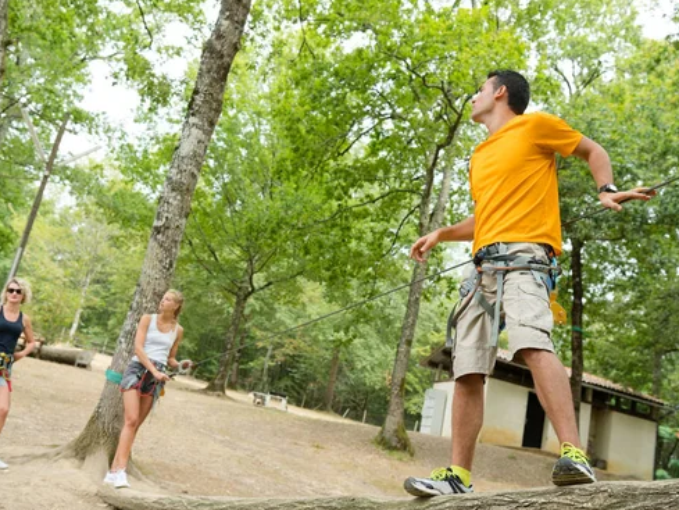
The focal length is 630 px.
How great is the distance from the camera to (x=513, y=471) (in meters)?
15.0

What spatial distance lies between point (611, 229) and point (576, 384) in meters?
4.11

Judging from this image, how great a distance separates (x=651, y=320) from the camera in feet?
60.6

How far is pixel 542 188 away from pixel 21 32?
13.3 m

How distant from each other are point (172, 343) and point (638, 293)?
16.0 metres

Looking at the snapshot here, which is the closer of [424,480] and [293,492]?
[424,480]

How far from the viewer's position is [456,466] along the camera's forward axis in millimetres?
2873

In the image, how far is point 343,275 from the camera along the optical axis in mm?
15818

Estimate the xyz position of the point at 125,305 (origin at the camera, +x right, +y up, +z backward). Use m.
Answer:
(-14.25, -3.33, -42.07)

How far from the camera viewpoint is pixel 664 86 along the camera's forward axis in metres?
15.7

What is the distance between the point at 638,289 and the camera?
17566mm

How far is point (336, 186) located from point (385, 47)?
379 cm

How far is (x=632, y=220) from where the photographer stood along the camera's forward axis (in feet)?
46.2

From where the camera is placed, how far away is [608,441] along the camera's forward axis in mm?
23434

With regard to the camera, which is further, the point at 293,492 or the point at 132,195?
the point at 132,195

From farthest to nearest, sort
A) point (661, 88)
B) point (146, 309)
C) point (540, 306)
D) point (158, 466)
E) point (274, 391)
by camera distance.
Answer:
1. point (274, 391)
2. point (661, 88)
3. point (158, 466)
4. point (146, 309)
5. point (540, 306)

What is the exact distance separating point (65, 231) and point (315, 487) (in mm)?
36691

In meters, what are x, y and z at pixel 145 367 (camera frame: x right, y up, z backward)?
(-1.71, -0.99, -5.54)

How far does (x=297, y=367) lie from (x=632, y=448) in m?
25.2

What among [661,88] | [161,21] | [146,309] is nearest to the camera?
[146,309]

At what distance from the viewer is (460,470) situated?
2842mm

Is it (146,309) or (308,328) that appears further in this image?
(308,328)

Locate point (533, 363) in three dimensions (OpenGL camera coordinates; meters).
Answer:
(0.79, -0.44, -2.54)
